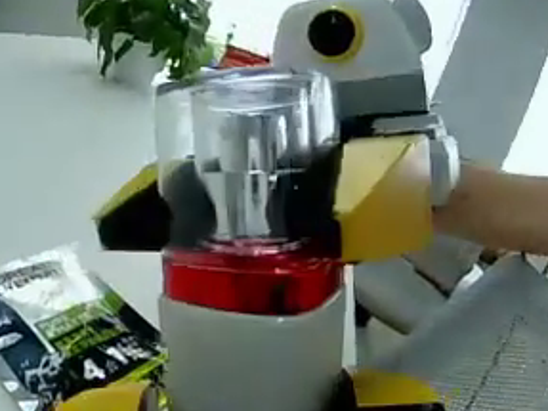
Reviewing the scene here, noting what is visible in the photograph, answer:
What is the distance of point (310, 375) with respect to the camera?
0.079 metres

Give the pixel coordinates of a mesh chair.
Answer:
[537, 381]

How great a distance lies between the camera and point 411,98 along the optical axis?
0.170 m

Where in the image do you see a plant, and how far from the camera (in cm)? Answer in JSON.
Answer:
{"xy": [146, 18], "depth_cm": 83.7}

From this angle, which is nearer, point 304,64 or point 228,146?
point 228,146

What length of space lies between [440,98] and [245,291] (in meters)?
2.480

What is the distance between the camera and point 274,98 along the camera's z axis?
0.078 metres

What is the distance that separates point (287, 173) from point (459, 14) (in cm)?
262.2

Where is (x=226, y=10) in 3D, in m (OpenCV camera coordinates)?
(-0.283, -1.220, 2.304)

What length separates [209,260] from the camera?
77 millimetres

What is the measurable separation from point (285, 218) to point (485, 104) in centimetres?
256.2

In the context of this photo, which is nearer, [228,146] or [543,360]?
[228,146]

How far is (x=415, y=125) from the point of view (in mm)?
160

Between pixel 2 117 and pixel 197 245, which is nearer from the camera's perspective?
pixel 197 245

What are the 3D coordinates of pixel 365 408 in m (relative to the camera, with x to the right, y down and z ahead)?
(0.022, 0.047, 0.083)

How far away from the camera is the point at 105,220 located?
0.082 m

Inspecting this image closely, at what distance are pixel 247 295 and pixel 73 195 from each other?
0.373m

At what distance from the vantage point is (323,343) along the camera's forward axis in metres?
0.083

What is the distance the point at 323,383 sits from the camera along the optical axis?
0.274 feet
